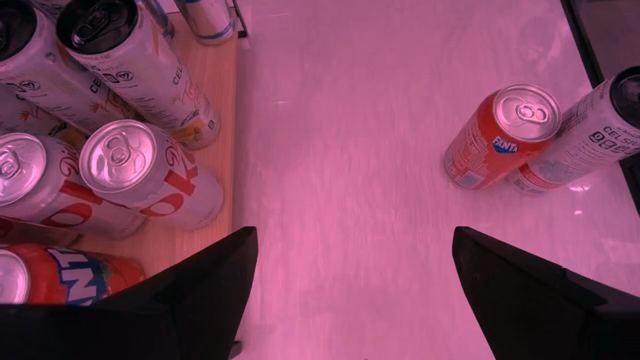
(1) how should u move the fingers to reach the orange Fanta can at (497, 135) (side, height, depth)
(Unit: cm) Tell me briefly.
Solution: 13.3 centimeters right, 0.2 centimeters up and 16.8 centimeters forward in the gripper frame.
